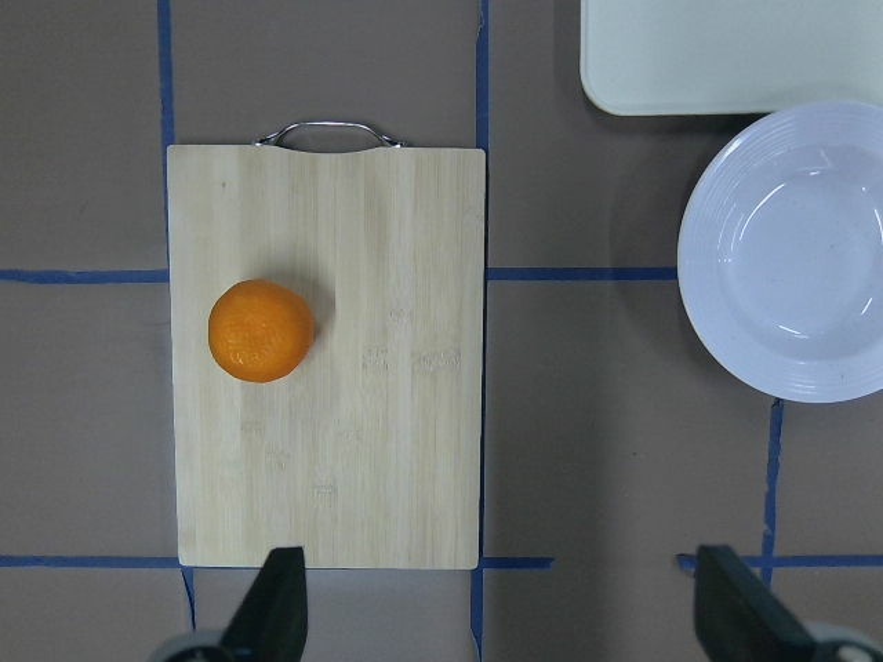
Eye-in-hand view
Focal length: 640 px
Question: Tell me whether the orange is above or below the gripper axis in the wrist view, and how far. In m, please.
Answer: 0.030 metres up

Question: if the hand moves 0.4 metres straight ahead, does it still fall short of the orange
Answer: no

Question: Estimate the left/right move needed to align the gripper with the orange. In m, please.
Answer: 0.139 metres left

